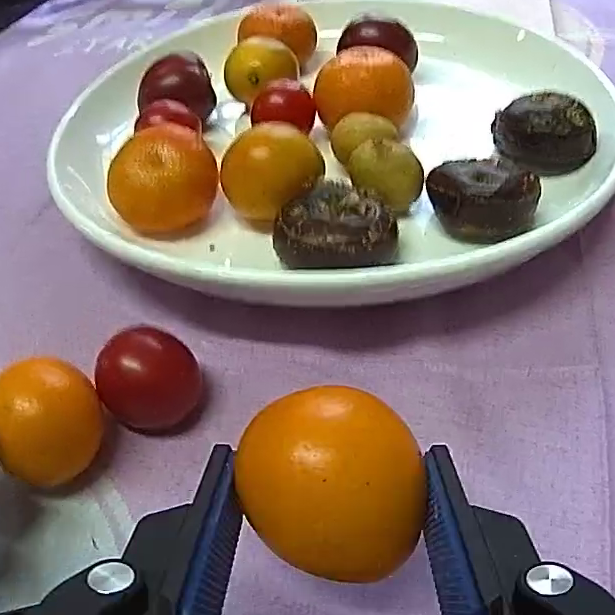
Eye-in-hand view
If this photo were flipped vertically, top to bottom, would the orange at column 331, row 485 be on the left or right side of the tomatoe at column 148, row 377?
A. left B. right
B. right
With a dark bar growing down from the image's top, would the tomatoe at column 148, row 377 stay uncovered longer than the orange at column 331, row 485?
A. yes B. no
B. no
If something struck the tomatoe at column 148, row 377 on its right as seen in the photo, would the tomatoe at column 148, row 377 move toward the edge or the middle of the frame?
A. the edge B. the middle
A. the edge
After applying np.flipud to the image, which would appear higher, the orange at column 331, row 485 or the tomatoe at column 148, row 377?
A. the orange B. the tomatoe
A. the orange
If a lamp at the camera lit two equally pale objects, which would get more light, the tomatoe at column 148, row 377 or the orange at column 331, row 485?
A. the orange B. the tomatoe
A. the orange
